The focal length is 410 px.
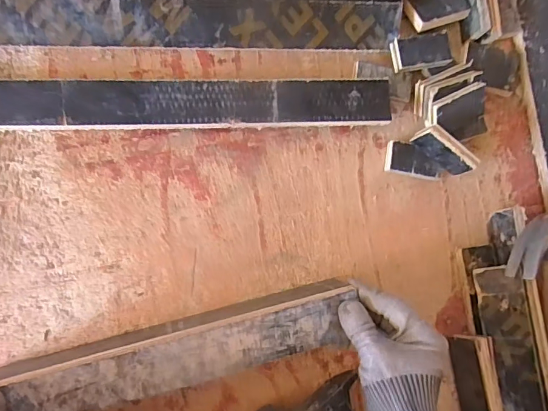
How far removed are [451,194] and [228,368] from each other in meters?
0.34

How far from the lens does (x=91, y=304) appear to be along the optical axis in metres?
0.41

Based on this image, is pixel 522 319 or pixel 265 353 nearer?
pixel 265 353

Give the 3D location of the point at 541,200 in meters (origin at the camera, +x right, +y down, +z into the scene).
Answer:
(0.328, -0.003, 0.550)

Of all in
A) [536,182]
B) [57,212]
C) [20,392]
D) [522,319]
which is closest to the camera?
[20,392]

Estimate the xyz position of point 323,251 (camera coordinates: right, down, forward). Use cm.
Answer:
(5.5, 5.4, 47.5)

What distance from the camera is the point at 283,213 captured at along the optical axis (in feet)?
1.54

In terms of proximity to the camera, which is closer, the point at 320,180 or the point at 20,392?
the point at 20,392

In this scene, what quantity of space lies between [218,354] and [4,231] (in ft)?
0.84

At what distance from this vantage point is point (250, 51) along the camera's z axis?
482 mm

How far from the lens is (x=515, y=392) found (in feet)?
1.53

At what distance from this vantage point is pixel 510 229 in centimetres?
49.5

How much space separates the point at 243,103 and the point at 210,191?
10.1 centimetres

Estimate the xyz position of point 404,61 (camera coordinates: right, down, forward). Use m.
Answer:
(0.142, -0.158, 0.496)

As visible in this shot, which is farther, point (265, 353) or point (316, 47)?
point (316, 47)

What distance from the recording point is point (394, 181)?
50.5 cm

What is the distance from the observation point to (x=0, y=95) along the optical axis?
40.0cm

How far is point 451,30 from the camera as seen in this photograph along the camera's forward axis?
54.9 centimetres

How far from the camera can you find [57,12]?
0.41 meters

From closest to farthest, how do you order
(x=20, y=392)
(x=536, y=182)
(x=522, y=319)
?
(x=20, y=392), (x=522, y=319), (x=536, y=182)

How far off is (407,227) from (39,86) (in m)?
0.43

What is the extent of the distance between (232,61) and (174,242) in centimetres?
21.3

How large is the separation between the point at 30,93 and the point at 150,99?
121mm
